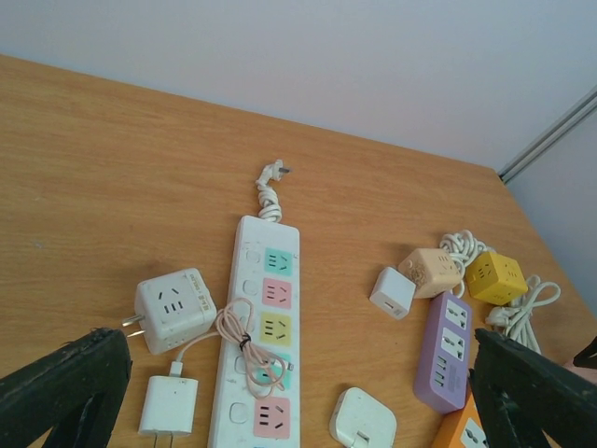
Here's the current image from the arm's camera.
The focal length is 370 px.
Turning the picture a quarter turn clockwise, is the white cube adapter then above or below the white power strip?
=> above
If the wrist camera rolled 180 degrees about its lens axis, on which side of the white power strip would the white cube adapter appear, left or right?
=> right
